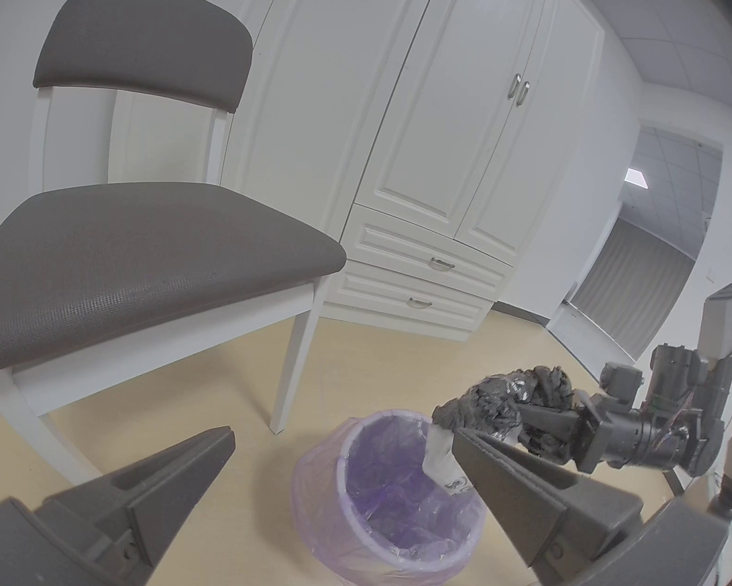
> Which is at less depth: the spot at x=414, y=112 or the spot at x=247, y=260?
A) the spot at x=414, y=112 B) the spot at x=247, y=260
B
> Work out how far the spot at x=549, y=236 is from the camera's viewpoint.
A) 168 centimeters B) 354 centimeters
A
> Quick one: depth of the spot at x=188, y=302?
A) 22 centimeters B) 37 centimeters C) 13 centimeters D) 8 centimeters
C
